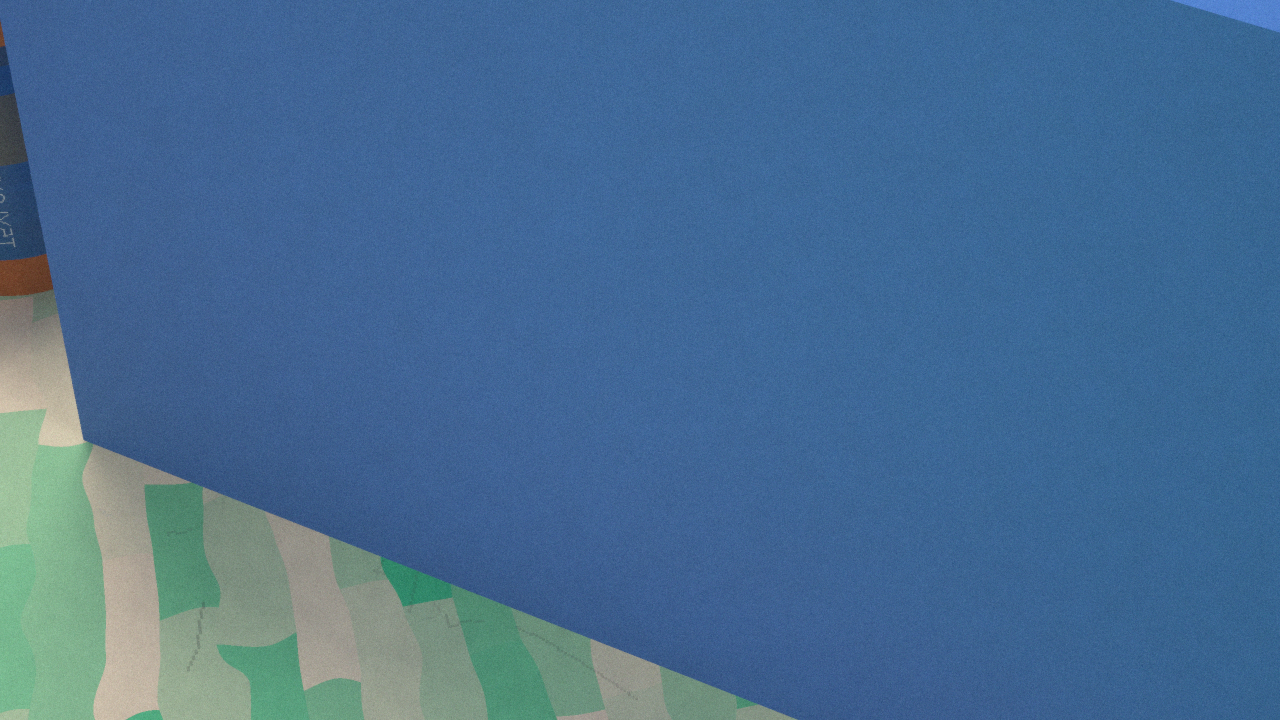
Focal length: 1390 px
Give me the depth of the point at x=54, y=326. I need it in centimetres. 43.7
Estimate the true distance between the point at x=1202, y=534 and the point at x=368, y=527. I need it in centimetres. 21.5
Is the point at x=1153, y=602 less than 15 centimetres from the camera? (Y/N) N
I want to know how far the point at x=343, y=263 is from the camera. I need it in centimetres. 32.2
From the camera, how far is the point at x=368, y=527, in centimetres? 38.5
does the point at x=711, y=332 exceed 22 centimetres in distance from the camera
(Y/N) Y
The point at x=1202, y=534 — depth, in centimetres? 28.5
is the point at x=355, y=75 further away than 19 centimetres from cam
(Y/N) Y
